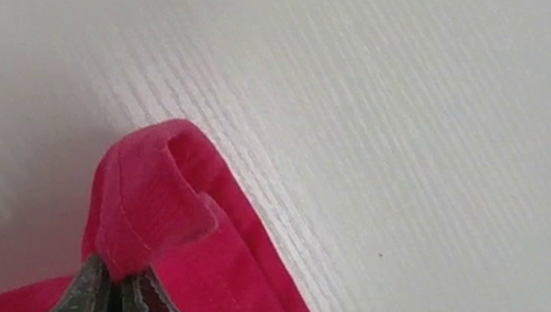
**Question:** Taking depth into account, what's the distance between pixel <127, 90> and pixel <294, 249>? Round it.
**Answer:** about 3 in

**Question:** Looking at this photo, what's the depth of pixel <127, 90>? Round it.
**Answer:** about 8 in

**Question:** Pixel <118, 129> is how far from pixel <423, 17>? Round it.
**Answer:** about 5 in

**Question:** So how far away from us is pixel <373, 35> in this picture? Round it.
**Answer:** about 9 in

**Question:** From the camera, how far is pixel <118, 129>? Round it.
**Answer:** about 8 in

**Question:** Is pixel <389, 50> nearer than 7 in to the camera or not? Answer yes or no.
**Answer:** no

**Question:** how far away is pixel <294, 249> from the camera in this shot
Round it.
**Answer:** about 9 in

